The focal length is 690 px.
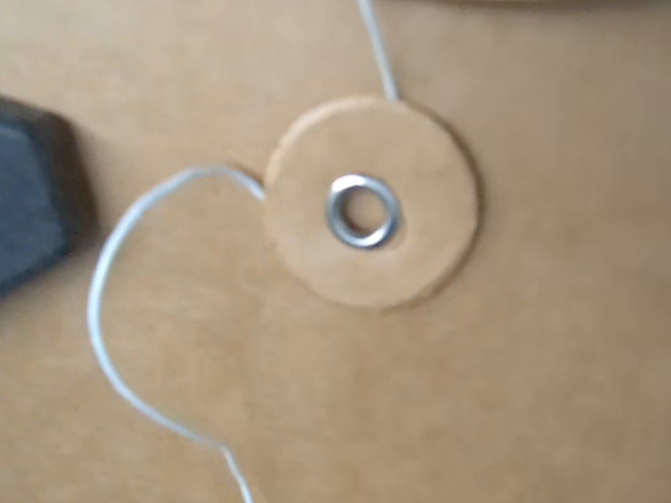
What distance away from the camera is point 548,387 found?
0.278 feet

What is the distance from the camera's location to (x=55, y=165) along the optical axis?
79 millimetres

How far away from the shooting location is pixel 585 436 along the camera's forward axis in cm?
8.6

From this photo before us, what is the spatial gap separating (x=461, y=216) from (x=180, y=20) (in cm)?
3.5

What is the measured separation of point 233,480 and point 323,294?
3.4cm

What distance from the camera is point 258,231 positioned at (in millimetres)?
83

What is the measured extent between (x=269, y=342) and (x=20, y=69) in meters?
0.040

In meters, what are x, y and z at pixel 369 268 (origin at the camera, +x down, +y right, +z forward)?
(0.002, 0.004, 0.081)

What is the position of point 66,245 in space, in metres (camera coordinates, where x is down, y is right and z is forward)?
(0.000, -0.031, 0.081)

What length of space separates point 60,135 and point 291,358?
0.036 m

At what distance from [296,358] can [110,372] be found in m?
0.026

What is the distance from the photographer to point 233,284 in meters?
0.087

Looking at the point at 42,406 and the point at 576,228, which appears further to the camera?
the point at 42,406

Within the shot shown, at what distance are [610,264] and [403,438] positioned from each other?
0.034 meters

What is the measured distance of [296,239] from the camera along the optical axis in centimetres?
8.1

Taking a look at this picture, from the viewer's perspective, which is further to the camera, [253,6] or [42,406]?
[42,406]

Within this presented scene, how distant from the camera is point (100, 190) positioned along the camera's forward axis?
8.4cm

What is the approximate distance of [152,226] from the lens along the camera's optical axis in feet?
0.279

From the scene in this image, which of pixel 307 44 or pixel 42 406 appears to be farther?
pixel 42 406

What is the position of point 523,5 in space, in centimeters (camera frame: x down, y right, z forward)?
(-2.2, 1.8, 7.0)

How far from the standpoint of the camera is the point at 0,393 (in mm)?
99
